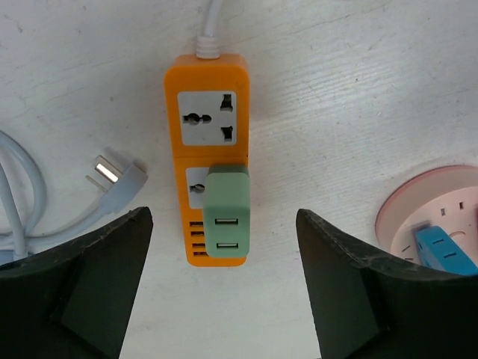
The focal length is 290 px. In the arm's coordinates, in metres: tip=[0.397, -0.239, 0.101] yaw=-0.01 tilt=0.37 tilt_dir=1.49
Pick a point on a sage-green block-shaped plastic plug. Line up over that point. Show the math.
Sage-green block-shaped plastic plug: pixel (226, 205)
Going straight down, the gripper lands at: (223, 203)
Offset right in the image ≈ 0.002 m
Offset up in the image ≈ -0.001 m
Image right, in the arm's axes = (cos(yaw), sin(yaw)) = (cos(-0.01), sin(-0.01)) = (1.000, -0.010)
Image up, in the arm's axes = (-sin(yaw), cos(yaw)) = (0.010, 1.000)
Move = offset right · image right + offset up · image up = 0.002 · (1.000, -0.010) + (-0.001) · (0.010, 1.000) = (0.002, -0.001) m
Target = tip + move = (0.397, -0.239) + (0.002, -0.001) = (0.399, -0.240) m
Length of the move = √(0.002² + (-0.001)²) = 0.002 m
Lined up already (within 0.02 m)? 0.002 < 0.02, so yes
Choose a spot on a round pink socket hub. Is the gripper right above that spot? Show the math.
Round pink socket hub: pixel (441, 197)
Going straight down, the gripper lands at: (223, 203)
Offset right in the image ≈ 0.155 m
Offset up in the image ≈ -0.025 m, after correcting for the viewing angle (in raw pixels, the point is above the landing spot)
Image right, in the arm's axes = (cos(yaw), sin(yaw)) = (cos(-0.01), sin(-0.01)) = (1.000, -0.010)
Image up, in the arm's axes = (-sin(yaw), cos(yaw)) = (0.010, 1.000)
Move = offset right · image right + offset up · image up = 0.155 · (1.000, -0.010) + (-0.025) · (0.010, 1.000) = (0.155, -0.027) m
Target = tip + move = (0.397, -0.239) + (0.155, -0.027) = (0.552, -0.266) m
Length of the move = √(0.155² + (-0.027)²) = 0.157 m
Lined up (within 0.02 m)? 0.157 ≥ 0.02, so no
